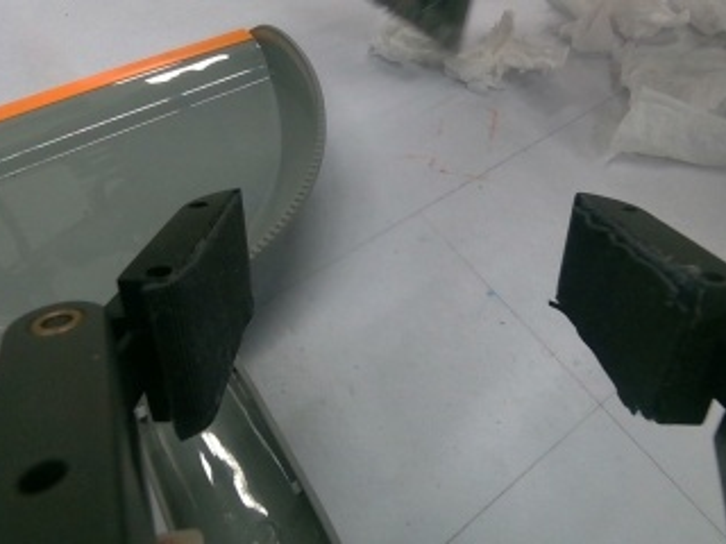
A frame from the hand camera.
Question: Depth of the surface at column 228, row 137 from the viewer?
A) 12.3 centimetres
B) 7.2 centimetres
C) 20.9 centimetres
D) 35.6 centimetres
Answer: C

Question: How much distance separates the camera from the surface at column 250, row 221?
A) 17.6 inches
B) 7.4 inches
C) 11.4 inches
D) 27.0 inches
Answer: B

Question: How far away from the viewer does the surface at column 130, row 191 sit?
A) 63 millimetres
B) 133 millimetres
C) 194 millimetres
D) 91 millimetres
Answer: C

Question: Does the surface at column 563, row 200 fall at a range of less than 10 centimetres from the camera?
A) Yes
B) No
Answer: B

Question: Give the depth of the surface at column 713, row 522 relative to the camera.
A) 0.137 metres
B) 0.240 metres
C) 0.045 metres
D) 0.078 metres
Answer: A

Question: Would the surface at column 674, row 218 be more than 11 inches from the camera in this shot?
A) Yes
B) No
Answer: B

